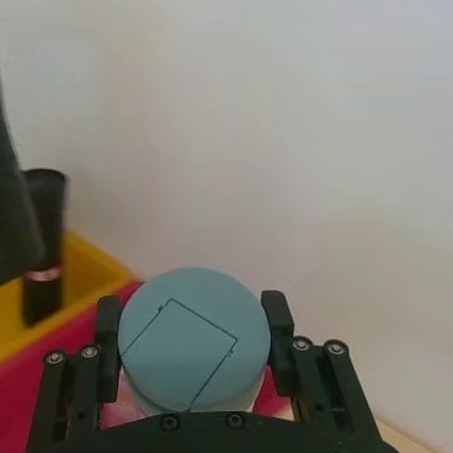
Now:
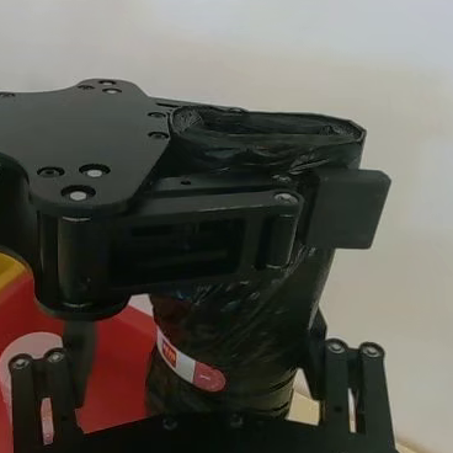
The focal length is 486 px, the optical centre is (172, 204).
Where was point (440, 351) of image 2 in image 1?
out of view
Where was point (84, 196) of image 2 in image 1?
moved
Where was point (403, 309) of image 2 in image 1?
out of view
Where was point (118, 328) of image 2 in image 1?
hidden
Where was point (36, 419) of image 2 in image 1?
on the gripper
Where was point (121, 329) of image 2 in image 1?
hidden
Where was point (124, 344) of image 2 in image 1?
hidden
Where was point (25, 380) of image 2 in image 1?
on the gripper
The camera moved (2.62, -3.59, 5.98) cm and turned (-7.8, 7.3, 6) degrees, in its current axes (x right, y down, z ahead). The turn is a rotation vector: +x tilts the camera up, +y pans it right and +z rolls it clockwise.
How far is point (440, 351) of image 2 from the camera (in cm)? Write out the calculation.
In image 1: out of view, so can't triangulate
Estimated depth ≈ 26.6 cm
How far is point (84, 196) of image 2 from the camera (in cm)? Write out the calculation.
In image 1: it moved, so can't triangulate
Estimated depth ≈ 8.5 cm
